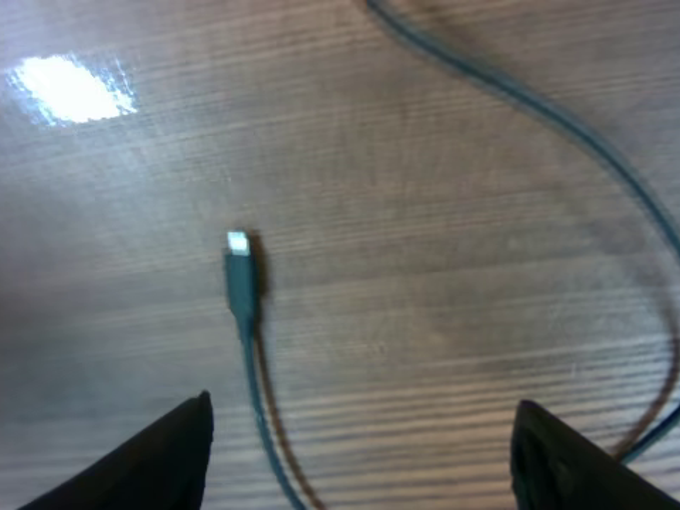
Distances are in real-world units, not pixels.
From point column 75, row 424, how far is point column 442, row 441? Approx. 15.5 cm
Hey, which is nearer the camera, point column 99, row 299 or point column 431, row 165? Point column 431, row 165
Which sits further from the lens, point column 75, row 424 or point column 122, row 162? Point column 75, row 424
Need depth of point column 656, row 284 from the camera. Approx. 15.4 cm
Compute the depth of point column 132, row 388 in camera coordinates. Approx. 19.2 cm
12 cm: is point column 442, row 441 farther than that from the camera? Yes
